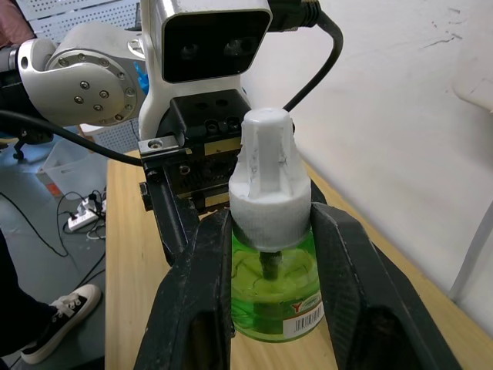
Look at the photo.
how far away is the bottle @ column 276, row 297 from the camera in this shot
~10.1 cm
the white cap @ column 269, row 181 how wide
~2.5 cm
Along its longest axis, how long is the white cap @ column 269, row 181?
~4.4 cm
